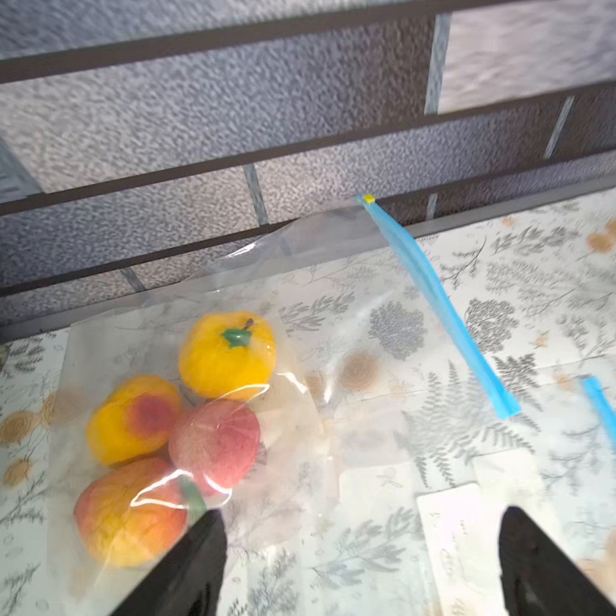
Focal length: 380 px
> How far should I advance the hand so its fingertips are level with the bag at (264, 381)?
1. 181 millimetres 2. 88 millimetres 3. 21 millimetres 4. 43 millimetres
1.
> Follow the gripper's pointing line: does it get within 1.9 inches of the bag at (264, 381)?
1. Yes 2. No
2.
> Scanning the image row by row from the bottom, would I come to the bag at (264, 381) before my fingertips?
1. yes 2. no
2.
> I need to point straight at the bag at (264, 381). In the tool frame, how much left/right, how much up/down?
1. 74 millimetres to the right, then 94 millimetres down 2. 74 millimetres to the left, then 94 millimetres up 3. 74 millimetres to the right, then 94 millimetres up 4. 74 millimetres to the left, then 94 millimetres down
4.
